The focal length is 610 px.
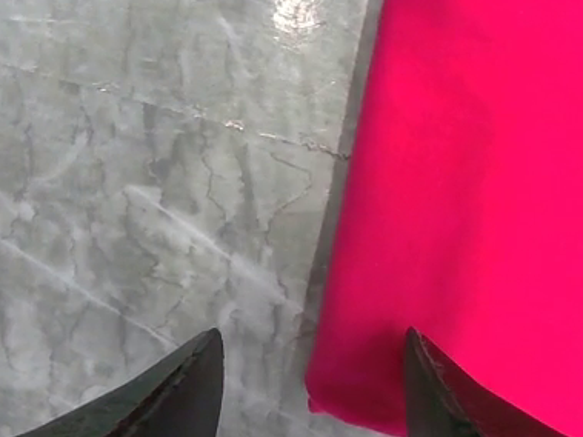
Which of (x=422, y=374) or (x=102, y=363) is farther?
(x=102, y=363)

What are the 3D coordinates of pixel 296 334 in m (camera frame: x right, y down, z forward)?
(0.001, 0.032, 0.167)

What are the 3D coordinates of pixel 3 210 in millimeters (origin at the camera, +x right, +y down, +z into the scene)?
(-67, -2, 147)

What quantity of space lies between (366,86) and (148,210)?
6.2 centimetres

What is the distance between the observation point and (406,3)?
0.478 feet

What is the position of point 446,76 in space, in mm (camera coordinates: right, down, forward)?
(38, -35, 150)

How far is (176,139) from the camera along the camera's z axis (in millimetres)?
149

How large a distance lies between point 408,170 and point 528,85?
0.037 m

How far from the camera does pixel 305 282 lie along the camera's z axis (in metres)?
0.164

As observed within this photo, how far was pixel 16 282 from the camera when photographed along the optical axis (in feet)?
0.497

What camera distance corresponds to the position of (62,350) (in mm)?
157

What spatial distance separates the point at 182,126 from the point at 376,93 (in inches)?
1.88

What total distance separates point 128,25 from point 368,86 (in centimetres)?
5.7

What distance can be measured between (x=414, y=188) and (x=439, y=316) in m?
0.036

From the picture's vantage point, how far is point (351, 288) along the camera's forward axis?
16.0 centimetres

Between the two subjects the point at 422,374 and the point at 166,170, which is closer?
the point at 422,374

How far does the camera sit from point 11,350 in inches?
6.11

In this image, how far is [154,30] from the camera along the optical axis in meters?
0.143

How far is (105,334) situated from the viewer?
158 millimetres

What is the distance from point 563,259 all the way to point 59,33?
0.458 ft

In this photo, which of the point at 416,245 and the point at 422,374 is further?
the point at 416,245
